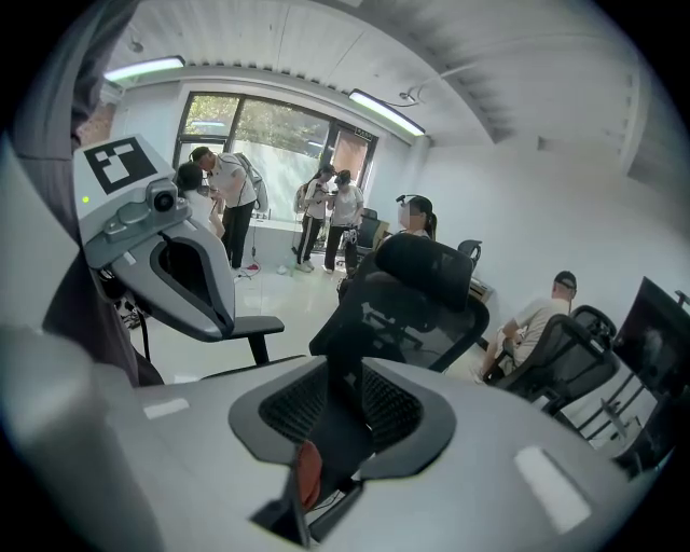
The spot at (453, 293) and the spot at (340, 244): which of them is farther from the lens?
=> The spot at (340, 244)
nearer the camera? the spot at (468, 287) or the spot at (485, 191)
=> The spot at (468, 287)
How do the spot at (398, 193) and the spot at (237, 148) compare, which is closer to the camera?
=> The spot at (237, 148)
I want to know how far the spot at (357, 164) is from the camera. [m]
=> About 2.74 meters
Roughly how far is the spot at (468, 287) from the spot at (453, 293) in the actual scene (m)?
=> About 0.05 meters
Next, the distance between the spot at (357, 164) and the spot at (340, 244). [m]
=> About 1.65 meters
